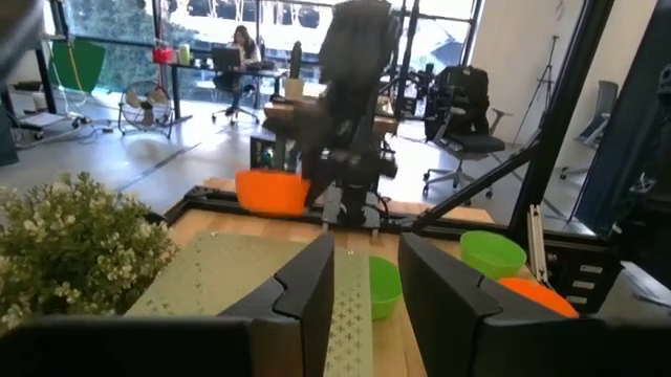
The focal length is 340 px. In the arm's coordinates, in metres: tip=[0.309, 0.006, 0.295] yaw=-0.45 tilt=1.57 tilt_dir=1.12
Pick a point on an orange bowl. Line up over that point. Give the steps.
Orange bowl: pixel (271, 190)
Going straight down, the gripper lands: below the image
Offset right in the image: about -0.092 m
Offset up in the image: about 0.313 m
Image right, in the arm's axes = (cos(yaw), sin(yaw)) = (cos(-0.45), sin(-0.45)) = (0.900, -0.435)
Image up, in the arm's axes = (-sin(yaw), cos(yaw)) = (0.435, 0.900)
Move = offset right * image right + offset up * image up = -0.092 * (0.900, -0.435) + 0.313 * (0.435, 0.900) = (0.053, 0.322) m
Target = tip + move = (0.309, 0.006) + (0.053, 0.322) = (0.362, 0.328) m
Length of the move = sqrt(0.053^2 + 0.322^2) = 0.326 m
Lined up before the move (within 0.02 m)? 0.326 >= 0.02, so no
